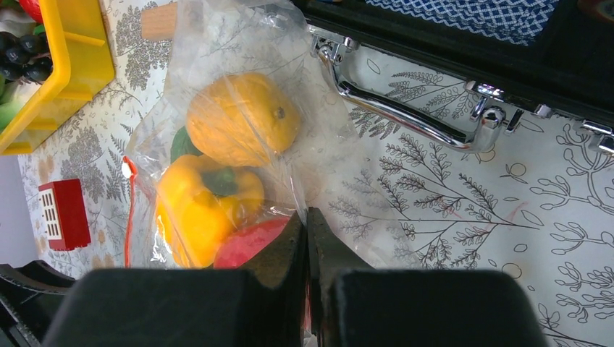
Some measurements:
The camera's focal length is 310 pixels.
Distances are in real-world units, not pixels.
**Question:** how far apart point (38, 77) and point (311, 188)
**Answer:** Roughly 34.3 cm

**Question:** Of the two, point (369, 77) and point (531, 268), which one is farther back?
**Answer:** Point (369, 77)

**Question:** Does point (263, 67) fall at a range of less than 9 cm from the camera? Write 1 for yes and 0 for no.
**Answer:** 0

